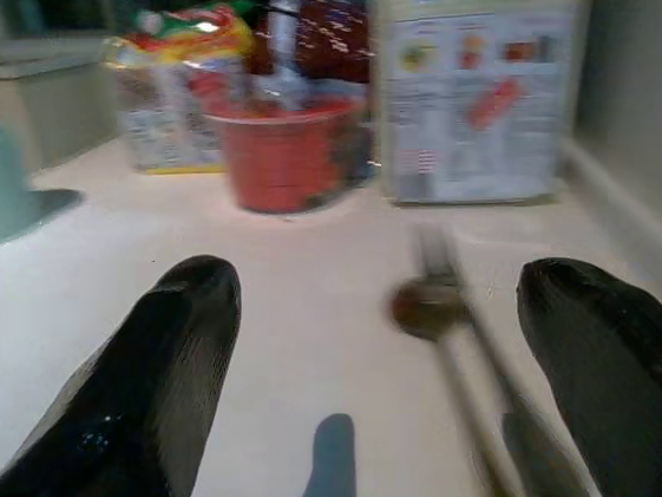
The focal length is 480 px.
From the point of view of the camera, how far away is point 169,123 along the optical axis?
48.4 centimetres

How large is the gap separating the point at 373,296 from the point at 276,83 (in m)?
0.270

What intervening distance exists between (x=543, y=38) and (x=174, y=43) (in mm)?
358

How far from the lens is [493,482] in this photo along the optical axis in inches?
6.63

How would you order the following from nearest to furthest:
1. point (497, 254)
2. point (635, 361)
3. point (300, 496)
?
point (635, 361) → point (300, 496) → point (497, 254)

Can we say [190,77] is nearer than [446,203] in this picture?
No

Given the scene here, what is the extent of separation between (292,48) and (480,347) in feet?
1.068

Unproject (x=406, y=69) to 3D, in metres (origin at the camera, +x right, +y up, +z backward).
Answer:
(0.055, 0.129, -0.343)

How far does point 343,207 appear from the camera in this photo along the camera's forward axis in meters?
0.404

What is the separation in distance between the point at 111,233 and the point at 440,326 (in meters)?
0.272

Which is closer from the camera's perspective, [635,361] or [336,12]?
[635,361]

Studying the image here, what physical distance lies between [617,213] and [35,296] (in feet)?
1.234

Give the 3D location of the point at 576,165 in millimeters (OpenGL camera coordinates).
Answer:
(199, 67, -383)

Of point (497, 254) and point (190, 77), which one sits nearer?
point (497, 254)

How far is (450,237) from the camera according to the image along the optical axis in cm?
34.1

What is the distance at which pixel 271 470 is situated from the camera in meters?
0.181

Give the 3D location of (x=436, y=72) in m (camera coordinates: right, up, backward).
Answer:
(0.075, 0.126, -0.340)

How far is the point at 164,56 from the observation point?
1.546 feet

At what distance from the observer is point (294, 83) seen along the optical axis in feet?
1.484

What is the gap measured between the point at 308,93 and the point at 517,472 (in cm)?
37.0

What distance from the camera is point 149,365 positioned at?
6.4 centimetres

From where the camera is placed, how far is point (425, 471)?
0.576ft

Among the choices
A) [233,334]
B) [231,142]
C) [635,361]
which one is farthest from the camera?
[231,142]
